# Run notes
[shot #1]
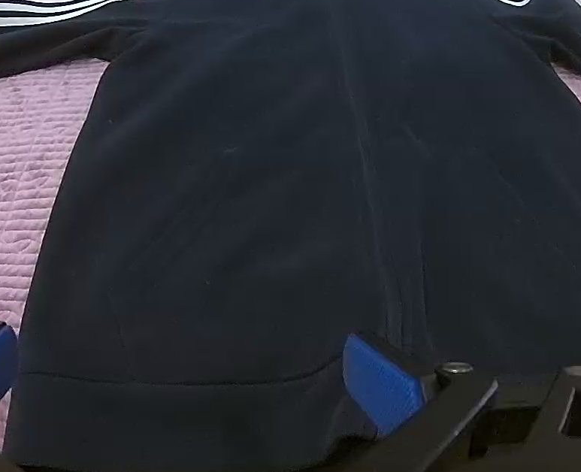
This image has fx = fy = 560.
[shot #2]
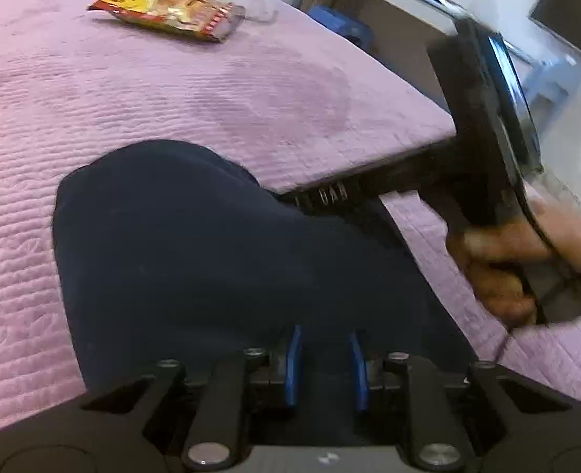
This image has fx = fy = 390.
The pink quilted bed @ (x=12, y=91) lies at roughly 33.9 centimetres from the camera.
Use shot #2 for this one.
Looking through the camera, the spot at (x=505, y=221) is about 20.8 centimetres away.
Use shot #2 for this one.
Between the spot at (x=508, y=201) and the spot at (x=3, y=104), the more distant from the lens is the spot at (x=3, y=104).
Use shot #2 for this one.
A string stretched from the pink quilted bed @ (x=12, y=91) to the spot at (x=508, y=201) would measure 48.5 centimetres.
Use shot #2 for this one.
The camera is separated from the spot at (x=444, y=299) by 31.5 centimetres.
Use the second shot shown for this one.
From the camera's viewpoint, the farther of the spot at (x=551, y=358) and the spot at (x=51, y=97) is the spot at (x=51, y=97).
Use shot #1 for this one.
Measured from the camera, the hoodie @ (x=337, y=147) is 45.5 centimetres away.
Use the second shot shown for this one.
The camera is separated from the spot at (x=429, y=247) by 36.3 centimetres.
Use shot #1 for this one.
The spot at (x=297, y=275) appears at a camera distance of 37.4 centimetres.
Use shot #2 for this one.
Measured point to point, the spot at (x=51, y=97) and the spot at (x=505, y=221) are 43.8 centimetres apart.
